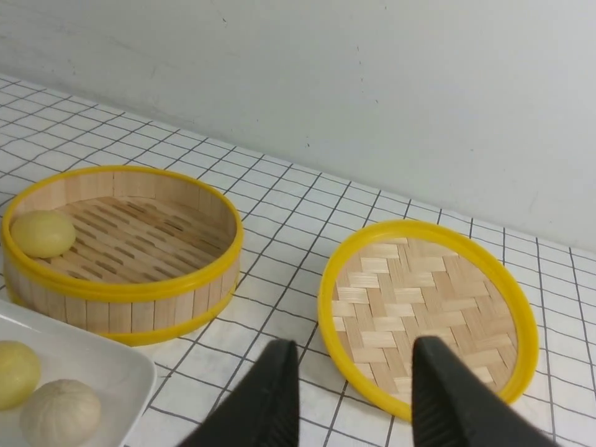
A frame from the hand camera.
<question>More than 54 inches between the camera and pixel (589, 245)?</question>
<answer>no</answer>
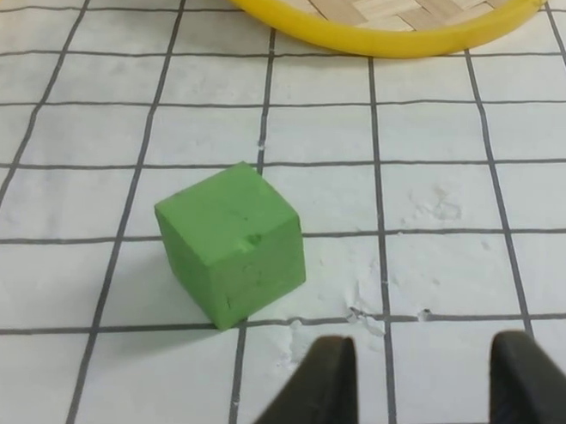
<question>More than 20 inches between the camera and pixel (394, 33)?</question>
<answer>no</answer>
